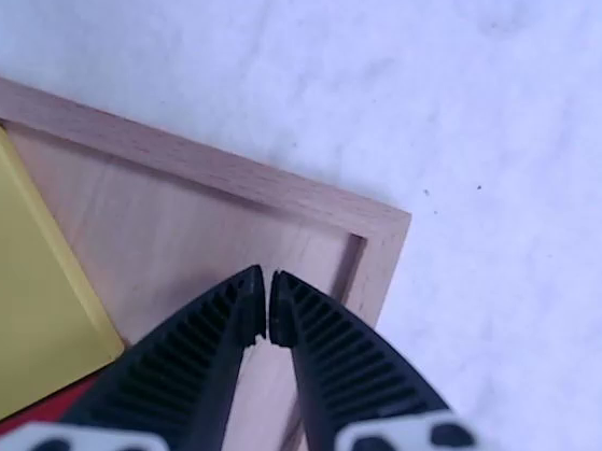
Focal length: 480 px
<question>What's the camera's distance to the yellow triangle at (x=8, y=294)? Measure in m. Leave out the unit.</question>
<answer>0.125</answer>
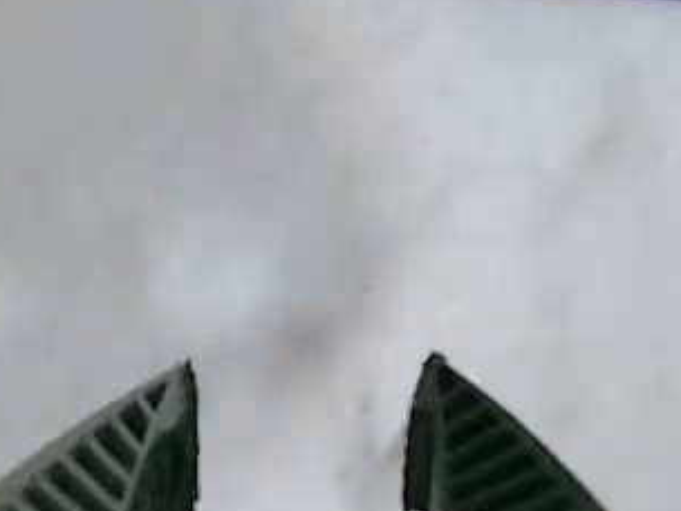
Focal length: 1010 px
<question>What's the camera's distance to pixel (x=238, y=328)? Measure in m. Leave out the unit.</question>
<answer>0.133</answer>
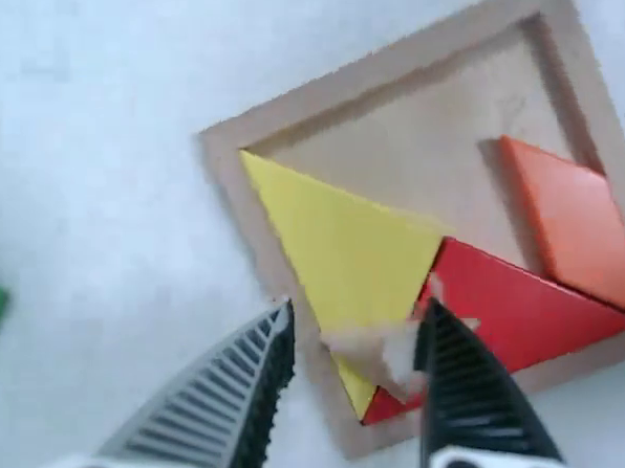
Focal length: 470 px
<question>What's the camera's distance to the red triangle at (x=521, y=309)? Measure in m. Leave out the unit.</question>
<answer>0.149</answer>
